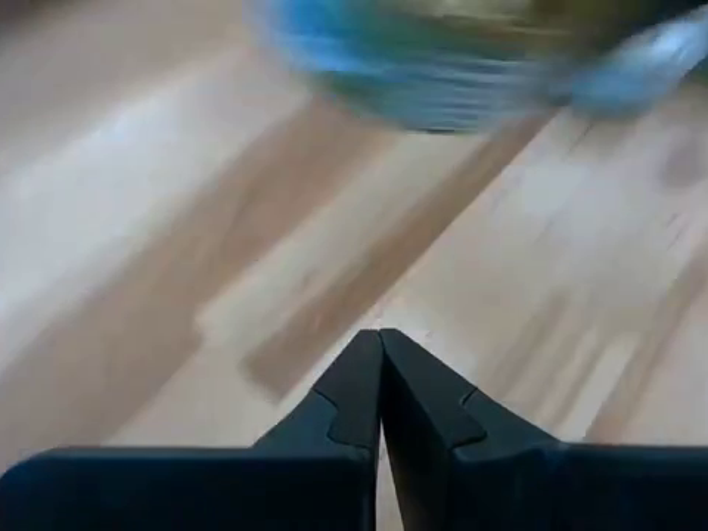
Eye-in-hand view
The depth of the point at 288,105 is 22 centimeters.
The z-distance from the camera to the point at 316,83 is 22 centimeters.
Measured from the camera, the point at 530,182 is 22 centimeters away.
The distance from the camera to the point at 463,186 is 21 centimeters.
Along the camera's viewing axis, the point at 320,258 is 18 centimeters out.
